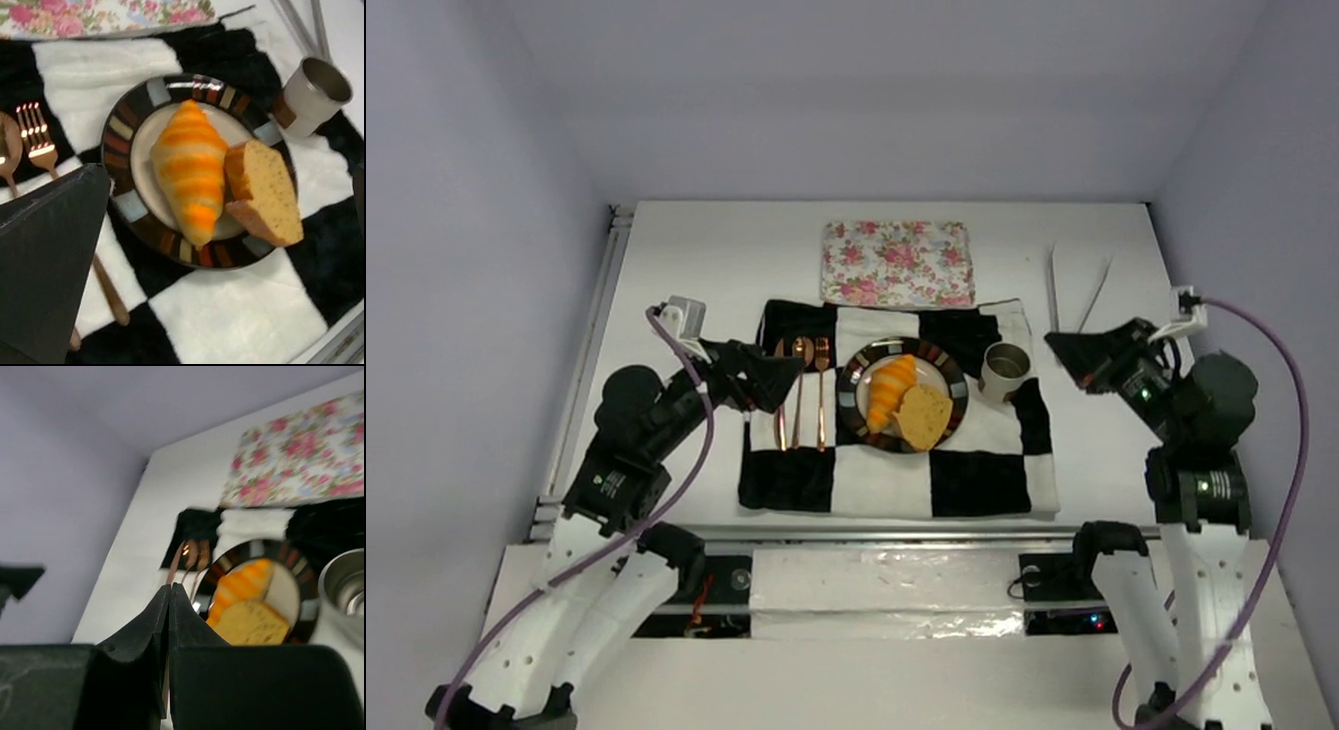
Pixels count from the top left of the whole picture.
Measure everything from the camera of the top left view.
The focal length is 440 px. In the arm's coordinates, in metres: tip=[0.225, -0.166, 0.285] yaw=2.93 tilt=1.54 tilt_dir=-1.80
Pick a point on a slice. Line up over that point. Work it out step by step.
Slice: pixel (266, 192)
Where the gripper would land: (76, 328)
Gap right in the image ≈ 0.143 m
Gap up in the image ≈ 0.127 m
Image right, in the arm's axes = (cos(yaw), sin(yaw)) = (cos(2.93), sin(2.93)) = (-0.978, 0.210)
Image up, in the arm's axes = (-sin(yaw), cos(yaw)) = (-0.210, -0.978)
Move = gap right × image right + gap up × image up = 0.143 × (-0.978, 0.210) + 0.127 × (-0.210, -0.978) = (-0.167, -0.094) m
Goal = tip + move = (0.225, -0.166) + (-0.167, -0.094) = (0.058, -0.260) m
Length of the move = √((-0.167)² + (-0.094)²) = 0.192 m
Lined up to begin with (within 0.02 m)? 0.192 ≥ 0.02, so no
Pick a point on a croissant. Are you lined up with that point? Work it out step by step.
Croissant: pixel (189, 167)
Where the gripper would land: (76, 328)
Gap right in the image ≈ 0.065 m
Gap up in the image ≈ 0.138 m
Image right, in the arm's axes = (cos(yaw), sin(yaw)) = (cos(2.93), sin(2.93)) = (-0.978, 0.210)
Image up, in the arm's axes = (-sin(yaw), cos(yaw)) = (-0.210, -0.978)
Move = gap right × image right + gap up × image up = 0.065 × (-0.978, 0.210) + 0.138 × (-0.210, -0.978) = (-0.093, -0.121) m
Goal = tip + move = (0.225, -0.166) + (-0.093, -0.121) = (0.132, -0.287) m
Length of the move = √((-0.093)² + (-0.121)²) = 0.153 m
Lined up (within 0.02 m)? 0.153 ≥ 0.02, so no
